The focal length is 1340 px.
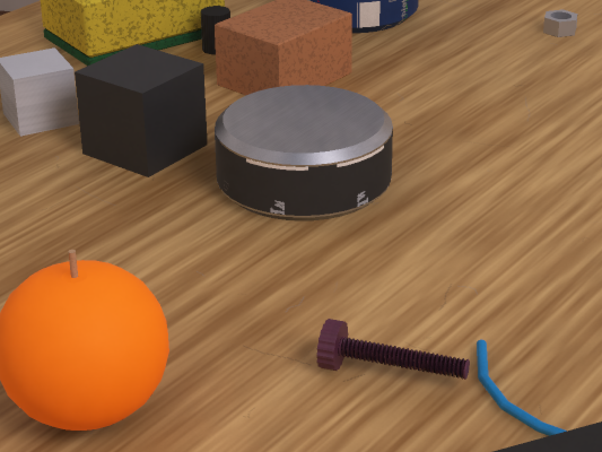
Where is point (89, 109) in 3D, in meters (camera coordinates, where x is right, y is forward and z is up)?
(-0.105, 0.665, 0.058)

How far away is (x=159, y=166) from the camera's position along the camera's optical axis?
2.179 ft

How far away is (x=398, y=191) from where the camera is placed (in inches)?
25.36

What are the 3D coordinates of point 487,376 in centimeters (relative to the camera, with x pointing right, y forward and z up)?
(7.0, 50.5, -5.7)

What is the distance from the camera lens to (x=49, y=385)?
0.455 metres

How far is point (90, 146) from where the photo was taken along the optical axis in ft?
2.219

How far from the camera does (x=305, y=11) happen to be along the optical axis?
0.754 meters

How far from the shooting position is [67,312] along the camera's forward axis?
456 millimetres

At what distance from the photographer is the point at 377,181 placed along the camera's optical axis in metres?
0.625

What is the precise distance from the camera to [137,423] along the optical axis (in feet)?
1.606

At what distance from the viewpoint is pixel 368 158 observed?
2.011 feet
